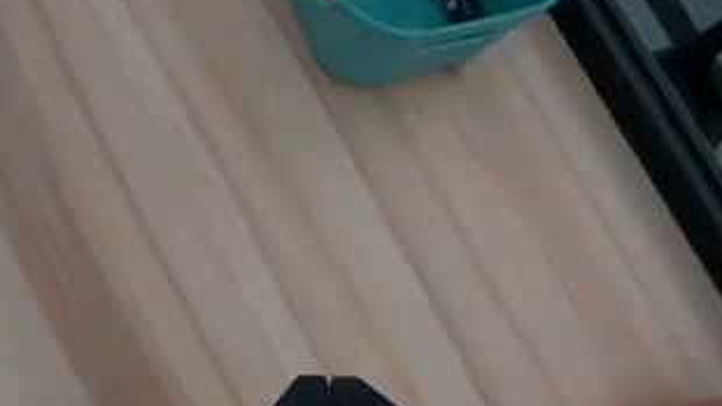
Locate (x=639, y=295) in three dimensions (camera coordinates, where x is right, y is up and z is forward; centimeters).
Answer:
(12.3, -4.2, 36.0)

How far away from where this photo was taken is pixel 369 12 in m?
0.36

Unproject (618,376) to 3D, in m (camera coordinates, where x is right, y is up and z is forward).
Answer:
(0.110, -0.076, 0.343)

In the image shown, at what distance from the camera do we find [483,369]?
0.32 metres

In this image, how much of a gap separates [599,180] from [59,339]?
0.25 metres

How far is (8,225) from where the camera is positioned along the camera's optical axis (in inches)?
10.89

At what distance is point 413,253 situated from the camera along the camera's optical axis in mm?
330

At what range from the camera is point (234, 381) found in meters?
0.29

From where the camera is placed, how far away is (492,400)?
1.048 ft

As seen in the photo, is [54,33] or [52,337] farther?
[54,33]

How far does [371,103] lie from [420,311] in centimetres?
9.5

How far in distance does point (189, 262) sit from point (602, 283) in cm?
18.5

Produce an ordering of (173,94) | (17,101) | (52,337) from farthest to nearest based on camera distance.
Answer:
1. (173,94)
2. (17,101)
3. (52,337)

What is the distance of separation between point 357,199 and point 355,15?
0.08 m

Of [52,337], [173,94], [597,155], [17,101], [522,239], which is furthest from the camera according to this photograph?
[597,155]

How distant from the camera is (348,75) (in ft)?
1.09

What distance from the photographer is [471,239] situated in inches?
13.42

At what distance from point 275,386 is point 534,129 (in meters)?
0.17

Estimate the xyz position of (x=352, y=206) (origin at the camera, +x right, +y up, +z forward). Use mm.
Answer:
(-5, -2, 327)

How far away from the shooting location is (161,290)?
0.946 ft

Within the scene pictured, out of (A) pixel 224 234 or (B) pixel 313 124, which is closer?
(A) pixel 224 234

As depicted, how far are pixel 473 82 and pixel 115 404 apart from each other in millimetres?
216

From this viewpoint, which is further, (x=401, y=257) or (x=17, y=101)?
(x=401, y=257)
